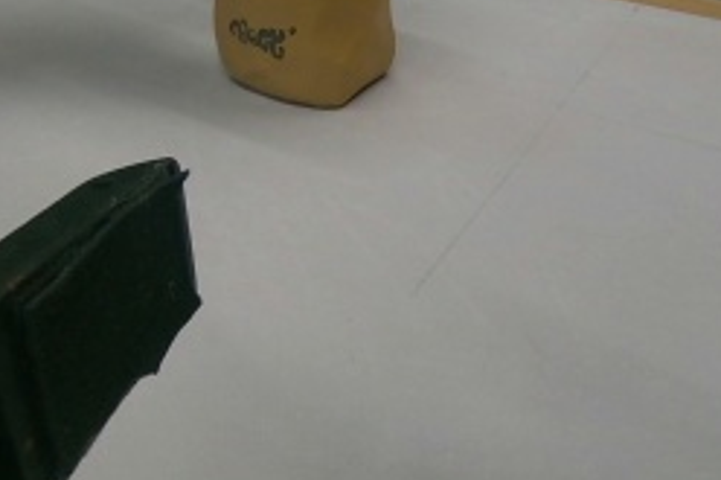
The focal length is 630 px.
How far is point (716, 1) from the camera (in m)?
0.456
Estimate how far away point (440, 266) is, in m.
0.209
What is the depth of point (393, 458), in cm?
15.4
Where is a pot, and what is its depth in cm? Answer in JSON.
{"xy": [306, 1], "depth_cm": 26.0}
